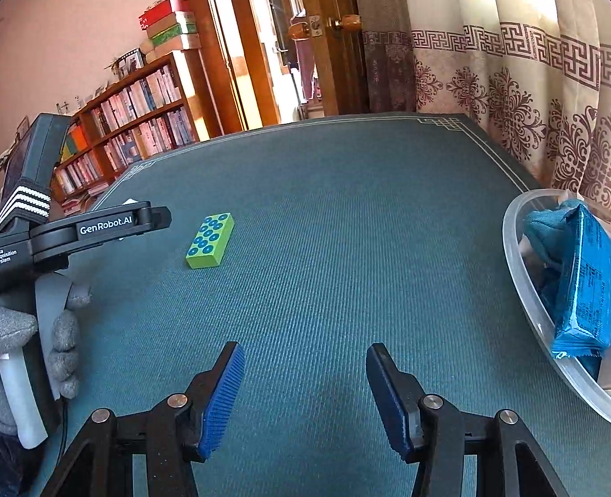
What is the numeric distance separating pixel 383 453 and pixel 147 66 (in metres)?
1.577

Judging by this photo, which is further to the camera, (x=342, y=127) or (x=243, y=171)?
(x=342, y=127)

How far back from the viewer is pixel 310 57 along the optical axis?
2.131m

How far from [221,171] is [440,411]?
39.6cm

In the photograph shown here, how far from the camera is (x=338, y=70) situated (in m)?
0.568

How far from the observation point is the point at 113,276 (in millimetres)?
253

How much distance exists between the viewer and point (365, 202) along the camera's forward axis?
25.8 centimetres

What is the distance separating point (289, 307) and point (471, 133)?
41.2 centimetres

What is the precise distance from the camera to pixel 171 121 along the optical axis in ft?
4.005

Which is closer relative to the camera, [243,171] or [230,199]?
[230,199]

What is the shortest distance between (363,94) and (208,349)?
88.5cm

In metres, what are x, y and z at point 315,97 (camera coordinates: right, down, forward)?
(0.105, -1.676, 2.697)

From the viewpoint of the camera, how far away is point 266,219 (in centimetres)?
26.7

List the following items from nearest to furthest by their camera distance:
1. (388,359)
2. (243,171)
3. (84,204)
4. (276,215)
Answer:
(388,359) → (276,215) → (243,171) → (84,204)

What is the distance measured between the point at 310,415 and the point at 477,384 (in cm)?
9.5

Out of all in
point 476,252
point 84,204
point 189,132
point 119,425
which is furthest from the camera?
point 84,204

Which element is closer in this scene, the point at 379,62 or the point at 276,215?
the point at 276,215

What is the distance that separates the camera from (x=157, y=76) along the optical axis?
1052 millimetres

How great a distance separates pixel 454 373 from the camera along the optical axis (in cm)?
12.5

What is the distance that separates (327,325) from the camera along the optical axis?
16.6 centimetres

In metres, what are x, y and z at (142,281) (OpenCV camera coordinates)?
(-0.160, 0.029, 0.234)

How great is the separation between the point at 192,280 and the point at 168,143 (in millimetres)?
1418

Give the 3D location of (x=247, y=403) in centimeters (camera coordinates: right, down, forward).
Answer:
(-3.4, 8.7, 13.5)
